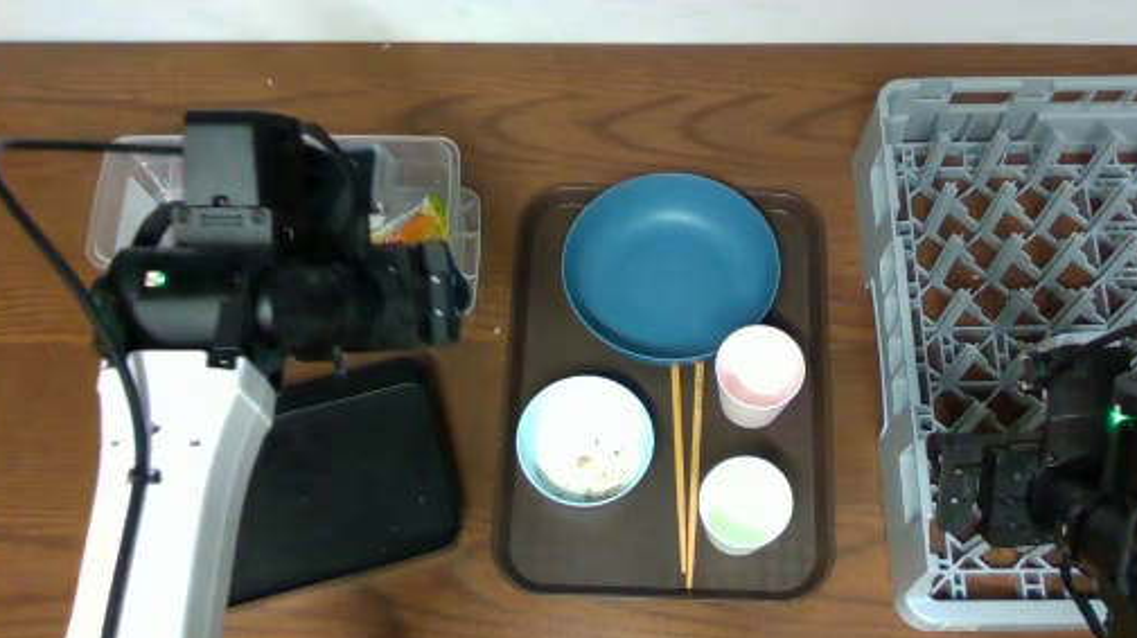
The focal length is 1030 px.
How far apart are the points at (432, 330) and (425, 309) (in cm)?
1.4
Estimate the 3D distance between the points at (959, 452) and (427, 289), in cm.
34.7
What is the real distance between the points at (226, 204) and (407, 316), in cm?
13.9
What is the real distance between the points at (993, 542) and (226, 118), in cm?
50.0
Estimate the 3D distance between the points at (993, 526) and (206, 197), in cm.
48.7
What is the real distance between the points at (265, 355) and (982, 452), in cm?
42.3
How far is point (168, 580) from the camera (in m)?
0.423
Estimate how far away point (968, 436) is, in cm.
63.7
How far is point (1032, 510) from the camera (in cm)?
62.2
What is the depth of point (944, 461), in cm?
64.3
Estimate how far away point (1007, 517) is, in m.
0.631
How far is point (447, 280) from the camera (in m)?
0.650
